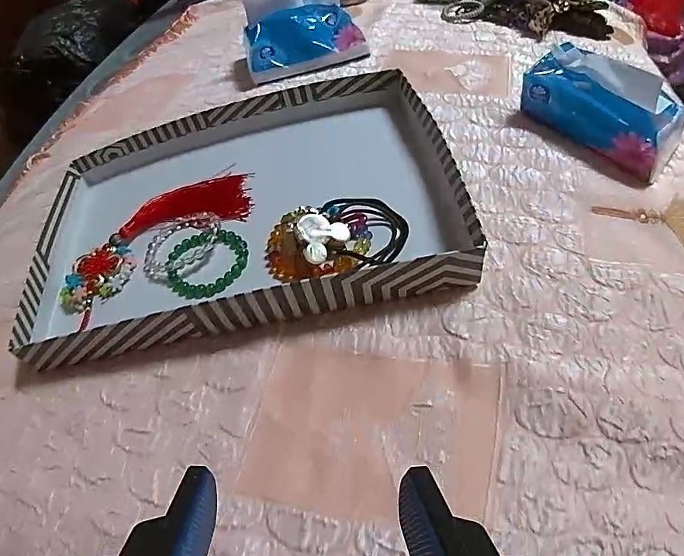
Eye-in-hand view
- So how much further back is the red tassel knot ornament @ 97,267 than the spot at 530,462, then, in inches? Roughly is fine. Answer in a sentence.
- The depth of the red tassel knot ornament @ 97,267 minus the depth of the spot at 530,462 comes out to 6 inches.
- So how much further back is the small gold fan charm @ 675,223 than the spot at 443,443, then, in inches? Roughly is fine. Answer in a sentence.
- The depth of the small gold fan charm @ 675,223 minus the depth of the spot at 443,443 comes out to 3 inches.
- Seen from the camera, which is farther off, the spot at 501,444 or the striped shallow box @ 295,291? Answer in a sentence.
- Looking at the spot at 501,444 and the striped shallow box @ 295,291, the one further back is the striped shallow box @ 295,291.
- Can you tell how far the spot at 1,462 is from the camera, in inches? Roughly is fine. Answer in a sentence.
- The spot at 1,462 lies at roughly 10 inches from the camera.
